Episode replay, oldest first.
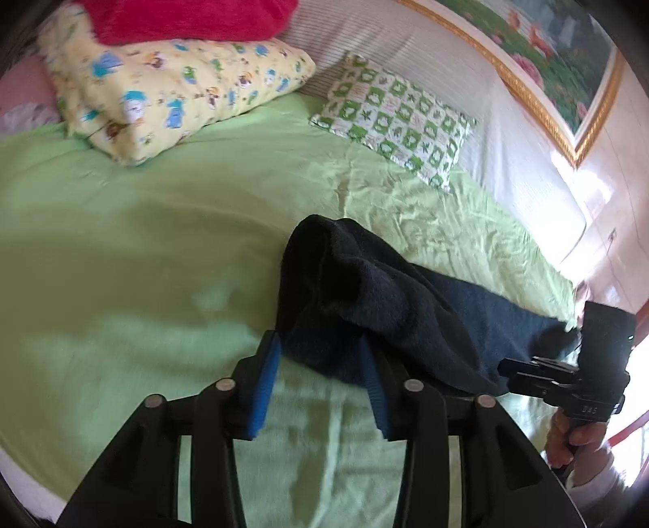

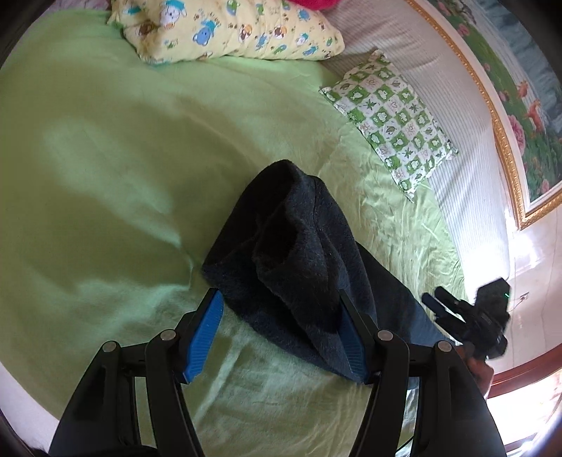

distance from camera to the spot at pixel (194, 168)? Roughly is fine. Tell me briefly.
Somewhere near 14 centimeters.
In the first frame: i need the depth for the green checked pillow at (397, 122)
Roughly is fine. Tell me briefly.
The green checked pillow at (397, 122) sits about 44 centimeters away.
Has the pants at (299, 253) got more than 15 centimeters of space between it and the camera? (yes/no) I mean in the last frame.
no
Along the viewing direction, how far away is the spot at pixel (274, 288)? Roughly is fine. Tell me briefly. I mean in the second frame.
Looks like 10 centimeters.
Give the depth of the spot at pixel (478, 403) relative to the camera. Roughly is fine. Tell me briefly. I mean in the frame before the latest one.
Around 6 centimeters.
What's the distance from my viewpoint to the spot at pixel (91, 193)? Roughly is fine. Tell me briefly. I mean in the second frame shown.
Approximately 9 centimeters.
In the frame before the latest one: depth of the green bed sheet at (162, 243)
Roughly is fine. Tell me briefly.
Roughly 15 centimeters.
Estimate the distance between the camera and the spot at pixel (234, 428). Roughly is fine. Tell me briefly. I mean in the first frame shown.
It's 6 centimeters away.
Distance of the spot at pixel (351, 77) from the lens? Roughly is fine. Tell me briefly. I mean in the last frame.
Depth: 39 centimeters.
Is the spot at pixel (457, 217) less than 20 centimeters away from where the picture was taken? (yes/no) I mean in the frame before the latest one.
no
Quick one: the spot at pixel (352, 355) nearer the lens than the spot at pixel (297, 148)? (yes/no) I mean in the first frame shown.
yes
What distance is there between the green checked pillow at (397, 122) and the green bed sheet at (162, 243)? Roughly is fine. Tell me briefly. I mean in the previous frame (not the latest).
50 centimeters
